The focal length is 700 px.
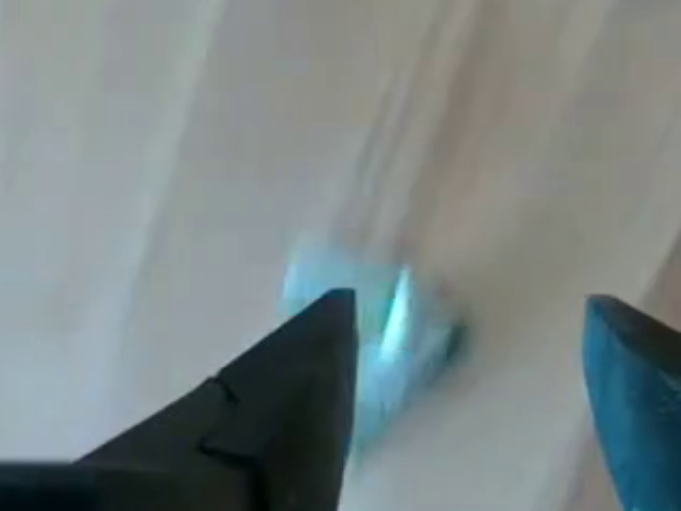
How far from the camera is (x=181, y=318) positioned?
8.18 inches

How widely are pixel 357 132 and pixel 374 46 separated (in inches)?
0.89

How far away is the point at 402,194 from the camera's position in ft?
0.615

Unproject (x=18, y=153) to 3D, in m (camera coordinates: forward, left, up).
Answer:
(0.196, 0.086, 0.028)

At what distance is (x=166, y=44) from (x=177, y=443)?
140 millimetres

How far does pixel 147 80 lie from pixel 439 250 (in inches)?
3.53

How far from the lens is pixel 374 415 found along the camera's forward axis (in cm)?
21.0

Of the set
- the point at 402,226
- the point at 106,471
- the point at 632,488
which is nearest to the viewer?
the point at 106,471

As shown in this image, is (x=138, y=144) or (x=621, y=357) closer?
(x=621, y=357)

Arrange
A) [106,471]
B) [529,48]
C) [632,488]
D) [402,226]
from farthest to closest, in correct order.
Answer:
[402,226], [529,48], [632,488], [106,471]

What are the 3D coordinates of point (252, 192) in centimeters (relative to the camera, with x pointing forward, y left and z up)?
(19.2, 2.3, 1.7)

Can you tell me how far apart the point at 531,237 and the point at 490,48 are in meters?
0.052

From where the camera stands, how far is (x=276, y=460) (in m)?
0.066

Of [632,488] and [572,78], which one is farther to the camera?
[572,78]

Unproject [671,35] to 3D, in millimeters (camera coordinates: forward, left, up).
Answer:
(165, -84, 56)

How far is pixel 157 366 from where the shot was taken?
0.702 feet

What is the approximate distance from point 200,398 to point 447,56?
0.414 ft

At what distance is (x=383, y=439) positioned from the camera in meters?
0.214

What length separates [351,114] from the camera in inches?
7.16

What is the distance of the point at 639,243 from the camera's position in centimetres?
18.4

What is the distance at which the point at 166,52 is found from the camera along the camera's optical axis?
18.2cm

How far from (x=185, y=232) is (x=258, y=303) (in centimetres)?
2.8
